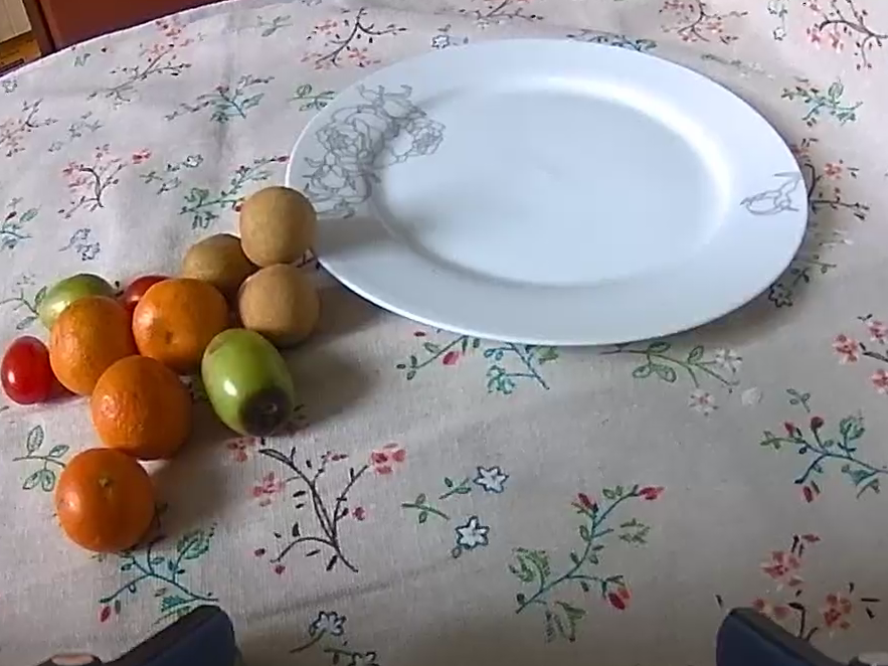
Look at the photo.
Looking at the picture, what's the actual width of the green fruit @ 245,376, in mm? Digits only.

25

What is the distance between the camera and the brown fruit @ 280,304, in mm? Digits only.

232

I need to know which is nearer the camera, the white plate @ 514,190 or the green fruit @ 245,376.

green fruit

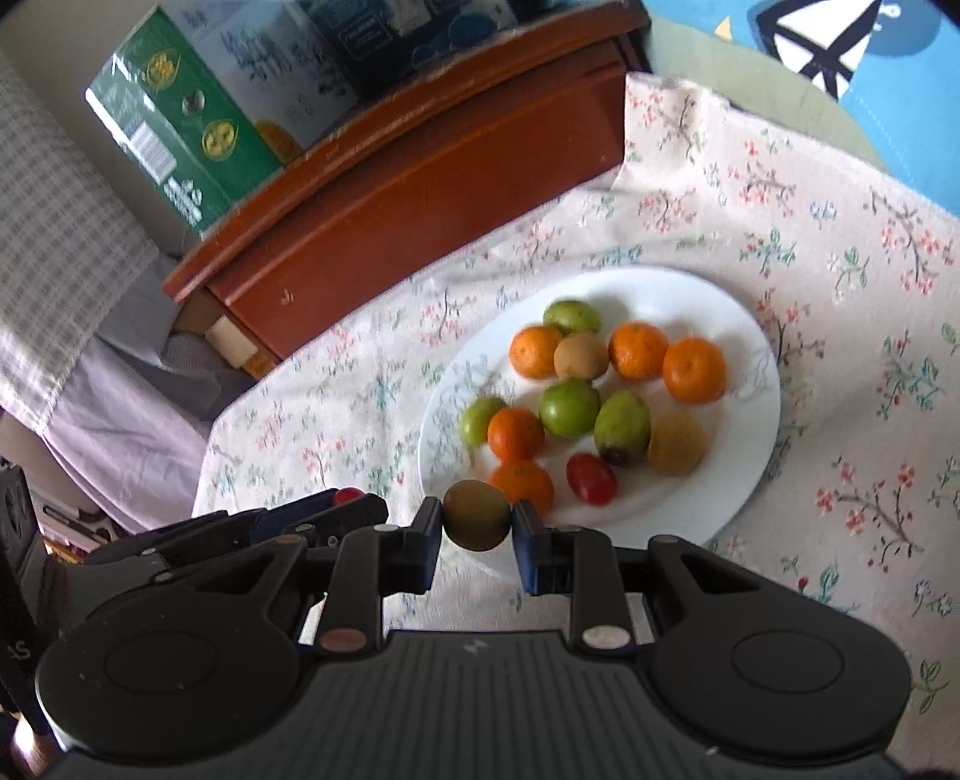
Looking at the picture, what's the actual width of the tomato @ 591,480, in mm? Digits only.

20

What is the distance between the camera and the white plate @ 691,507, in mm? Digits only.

174

